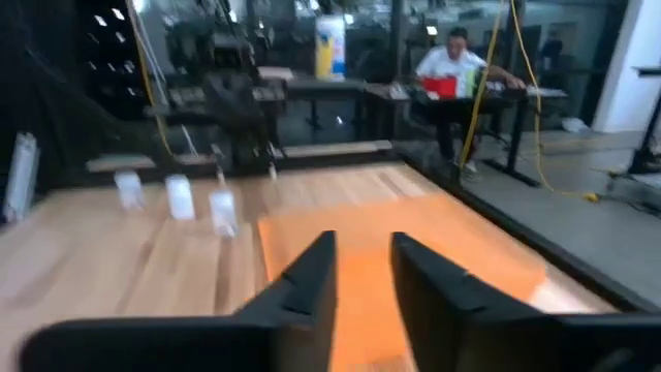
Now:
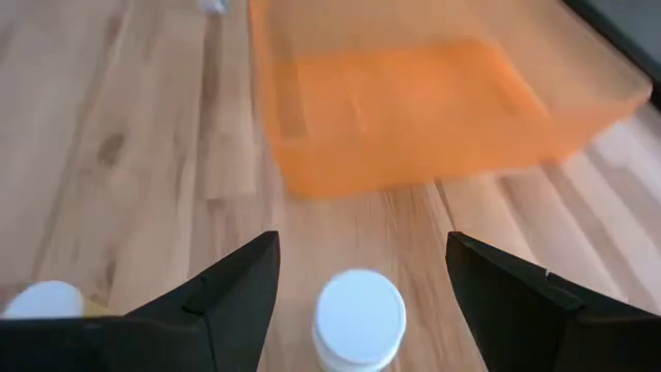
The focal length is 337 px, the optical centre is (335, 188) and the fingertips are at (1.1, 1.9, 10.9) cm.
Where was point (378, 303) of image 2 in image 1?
out of view
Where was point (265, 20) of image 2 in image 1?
[269, 241]
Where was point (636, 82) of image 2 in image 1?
[533, 258]
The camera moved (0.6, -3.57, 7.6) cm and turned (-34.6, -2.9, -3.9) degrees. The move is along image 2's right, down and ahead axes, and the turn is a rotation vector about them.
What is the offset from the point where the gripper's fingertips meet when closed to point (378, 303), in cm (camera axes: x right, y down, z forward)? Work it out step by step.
In image 1: out of view, so can't triangulate
Depth by eye ≈ 13.6 cm
Right of the camera = (x - centre x) * depth / focal length = (378 - 335) * 13.6 / 337 = 1.7 cm
Down from the camera = (y - centre y) * depth / focal length = (303 - 188) * 13.6 / 337 = 4.6 cm
From the fingertips = (right, down, depth) - fingertips = (1.7, 4.6, 13.6) - (1.1, 1.9, 10.9) = (0.6, 2.7, 2.7) cm
Between the fingers? no
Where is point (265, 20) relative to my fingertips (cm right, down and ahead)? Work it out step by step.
In image 1: (269, 241)
Lens distortion: small
Corrected for the turn = (269, 241) rotated by (34.6, 2.9, 3.9) degrees = (285, 22)
Parallax in x = 285 - 265 = 20 px
Pixels from centre = 285 - 335 = -50 px
Depth = (focal length * move right - pixels from centre * move ahead) / parallax = (337 * 0.6 - (-50) * 7.6) / 20 = (202.2 - (-380)) / 20 = 582.2 / 20 = 29.1 cm
Right of the camera = (x - centre x) * depth / focal length = (265 - 335) * 29.1 / 337 = -6.0 cm
Down from the camera = (y - centre y) * depth / focal length = (20 - 188) * 29.1 / 337 = -14.5 cm
From the fingertips = (right, down, depth) - fingertips = (-6.0, -14.5, 29.1) - (1.1, 1.9, 10.9) = (-7.1, -16.4, 18.2) cm
Between the fingers? no
